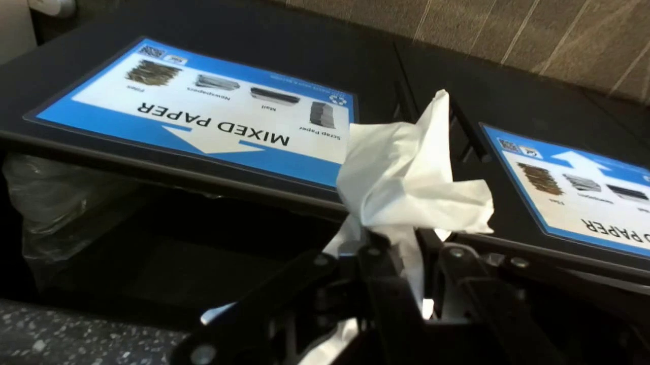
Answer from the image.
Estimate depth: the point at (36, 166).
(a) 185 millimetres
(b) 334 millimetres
(b)
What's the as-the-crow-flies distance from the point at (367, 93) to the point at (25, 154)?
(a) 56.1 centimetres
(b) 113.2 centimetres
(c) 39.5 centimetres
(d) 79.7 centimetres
(c)
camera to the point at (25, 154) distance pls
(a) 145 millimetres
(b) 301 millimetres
(b)
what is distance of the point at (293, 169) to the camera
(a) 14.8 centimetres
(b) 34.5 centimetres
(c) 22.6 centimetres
(b)
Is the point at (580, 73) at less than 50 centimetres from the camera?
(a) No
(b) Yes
(a)
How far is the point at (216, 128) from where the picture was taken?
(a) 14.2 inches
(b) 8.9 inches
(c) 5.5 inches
(a)
